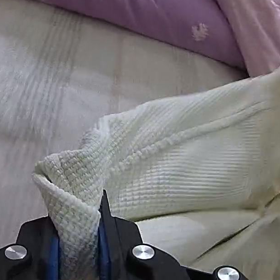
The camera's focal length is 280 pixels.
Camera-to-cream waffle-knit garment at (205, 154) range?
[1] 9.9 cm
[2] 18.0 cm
2
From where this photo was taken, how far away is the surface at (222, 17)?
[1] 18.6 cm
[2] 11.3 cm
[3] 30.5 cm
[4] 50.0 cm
4
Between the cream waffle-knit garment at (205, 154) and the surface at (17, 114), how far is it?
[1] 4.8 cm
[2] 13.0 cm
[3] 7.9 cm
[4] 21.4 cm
4
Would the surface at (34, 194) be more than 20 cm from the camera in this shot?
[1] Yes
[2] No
1
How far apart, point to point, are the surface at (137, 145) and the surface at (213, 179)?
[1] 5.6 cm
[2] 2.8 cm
1
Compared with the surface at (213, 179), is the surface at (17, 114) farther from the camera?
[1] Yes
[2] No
1
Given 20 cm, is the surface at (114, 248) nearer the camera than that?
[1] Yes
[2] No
1
